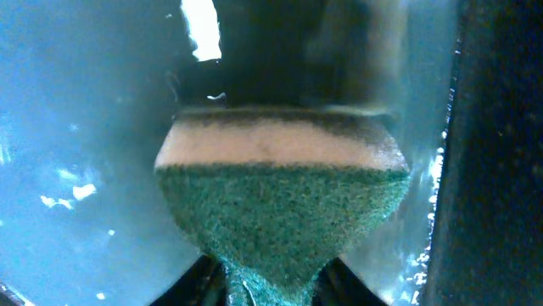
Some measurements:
1. How much distance separates the camera from the green sponge at pixel (280,204)?
6.2 cm.
2. The point at (349,99) to the green sponge at pixel (280,204), how far?
3.4 cm.
3. What is the distance between the camera and the point at (349,99)?
7.3 cm.
4. What's the distance from my viewpoint to the point at (231,57)?
6.8 cm.
5. what is the distance from camera to the point at (153,259) minus the distance to the point at (439,49)
4.0 cm.
6. Depth to the point at (348,269), please.
7.0 cm.
